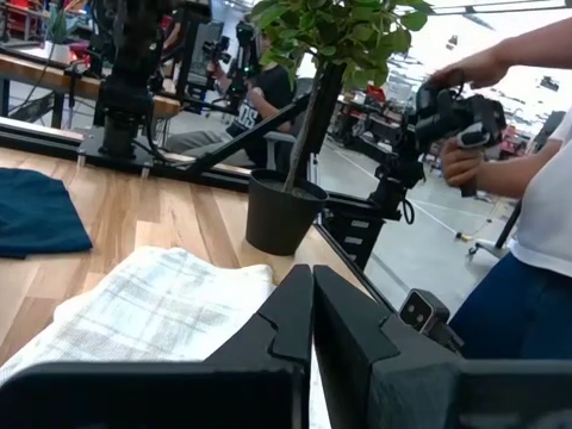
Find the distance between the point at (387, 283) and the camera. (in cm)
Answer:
280.9 cm
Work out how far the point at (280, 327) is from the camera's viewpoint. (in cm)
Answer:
6.9 cm
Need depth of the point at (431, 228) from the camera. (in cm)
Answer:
453.6 cm
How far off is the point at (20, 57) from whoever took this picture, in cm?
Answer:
160.5 cm
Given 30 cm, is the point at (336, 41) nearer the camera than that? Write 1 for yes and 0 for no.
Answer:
0
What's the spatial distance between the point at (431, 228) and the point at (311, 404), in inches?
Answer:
179.2 in
